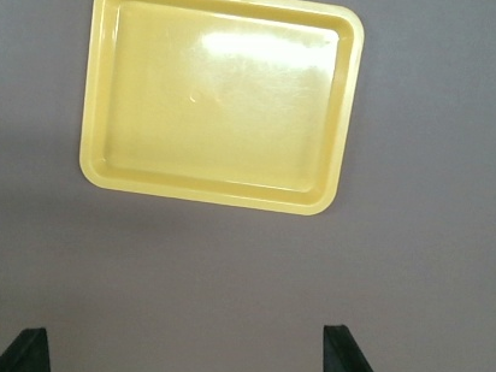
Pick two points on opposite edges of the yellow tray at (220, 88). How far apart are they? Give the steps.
Physical size ≈ 32.9 cm
Edge pixels: (87, 78), (350, 114)
Size in the image = √((350 − 87)² + (114 − 78)²) = 265 px
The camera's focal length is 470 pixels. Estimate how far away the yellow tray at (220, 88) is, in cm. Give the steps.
Depth = focal length × physical size / size in the image = 470 × 32.9 / 265 = 58.4 cm
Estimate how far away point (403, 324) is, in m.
0.65
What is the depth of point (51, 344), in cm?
66.8
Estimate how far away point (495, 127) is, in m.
0.60
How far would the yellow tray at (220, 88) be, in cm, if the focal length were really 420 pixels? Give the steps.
Depth = focal length × physical size / size in the image = 420 × 32.9 / 265 = 52.1 cm
